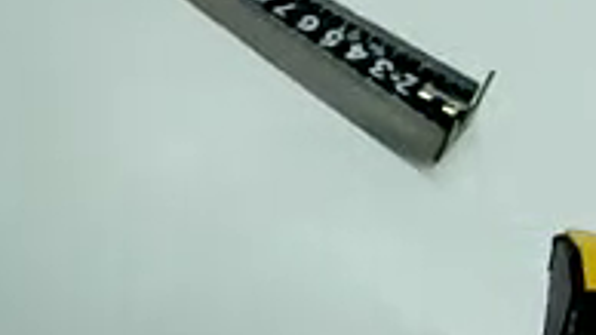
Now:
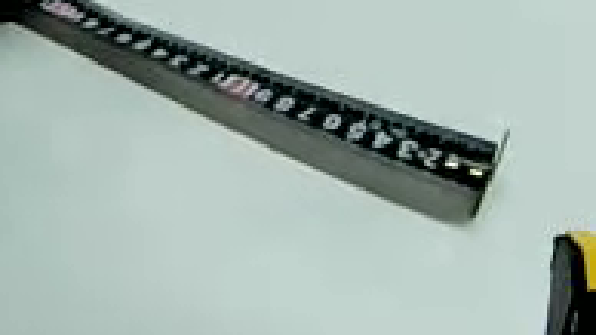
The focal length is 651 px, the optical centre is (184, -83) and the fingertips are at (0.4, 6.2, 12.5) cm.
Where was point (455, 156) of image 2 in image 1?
[431, 88]
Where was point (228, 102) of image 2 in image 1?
out of view
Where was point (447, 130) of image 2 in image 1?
[428, 57]
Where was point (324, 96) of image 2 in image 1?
out of view
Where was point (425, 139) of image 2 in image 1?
[403, 62]
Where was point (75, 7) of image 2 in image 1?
out of view
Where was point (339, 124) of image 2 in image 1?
[315, 27]
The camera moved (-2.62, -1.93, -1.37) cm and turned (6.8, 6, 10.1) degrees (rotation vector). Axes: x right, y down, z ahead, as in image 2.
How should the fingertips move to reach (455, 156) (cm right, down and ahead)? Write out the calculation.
Match in image 1: (431, 88)
Lens distortion: too large to triangulate
Estimated depth: about 19.9 cm
Right of the camera: about 9.3 cm
Down from the camera: about 8.2 cm
From the fingertips = (right, down, depth) - fingertips = (9.3, 8.2, 19.9) - (0.4, 6.2, 12.5) = (8.9, 2.0, 7.4) cm
Between the fingers? no
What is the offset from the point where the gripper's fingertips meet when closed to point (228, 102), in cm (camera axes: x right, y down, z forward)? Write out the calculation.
Match in image 1: out of view, so can't triangulate
Estimated depth: about 24.3 cm
Right of the camera: about 1.7 cm
Down from the camera: about 7.1 cm
From the fingertips = (right, down, depth) - fingertips = (1.7, 7.1, 24.3) - (0.4, 6.2, 12.5) = (1.3, 0.9, 11.8) cm
Between the fingers? no
